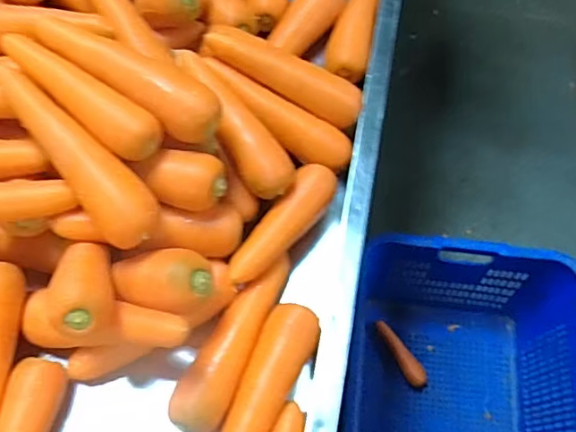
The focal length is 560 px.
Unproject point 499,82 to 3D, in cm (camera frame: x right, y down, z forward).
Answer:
(56.1, -35.3, 149.9)

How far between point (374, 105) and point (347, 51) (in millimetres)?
78

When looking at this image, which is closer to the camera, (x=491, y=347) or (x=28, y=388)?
(x=28, y=388)

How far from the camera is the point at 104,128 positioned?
429mm

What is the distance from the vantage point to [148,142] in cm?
43.4

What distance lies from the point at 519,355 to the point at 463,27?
0.855 m

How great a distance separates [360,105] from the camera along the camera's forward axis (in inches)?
22.24

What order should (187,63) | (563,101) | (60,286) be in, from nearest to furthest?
(60,286) → (187,63) → (563,101)

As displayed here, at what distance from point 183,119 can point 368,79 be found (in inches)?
8.91

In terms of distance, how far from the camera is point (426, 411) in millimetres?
1178

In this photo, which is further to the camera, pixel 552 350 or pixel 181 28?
pixel 552 350

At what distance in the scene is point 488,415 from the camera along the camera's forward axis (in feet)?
3.842

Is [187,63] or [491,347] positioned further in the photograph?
[491,347]

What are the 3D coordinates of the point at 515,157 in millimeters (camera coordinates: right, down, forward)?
(567, -145, 1407)

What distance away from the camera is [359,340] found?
1.204 m

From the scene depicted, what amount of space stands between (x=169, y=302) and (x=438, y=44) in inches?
55.93

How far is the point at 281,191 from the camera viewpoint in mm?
513

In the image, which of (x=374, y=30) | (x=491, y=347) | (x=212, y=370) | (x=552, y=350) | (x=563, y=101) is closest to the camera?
(x=212, y=370)

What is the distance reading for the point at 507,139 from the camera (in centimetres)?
139.0

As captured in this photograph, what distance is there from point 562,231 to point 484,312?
29.4 cm

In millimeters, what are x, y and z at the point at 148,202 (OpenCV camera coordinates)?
(-107, -10, 433)

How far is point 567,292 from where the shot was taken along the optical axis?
102.0 cm

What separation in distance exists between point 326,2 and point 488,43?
101.7 centimetres
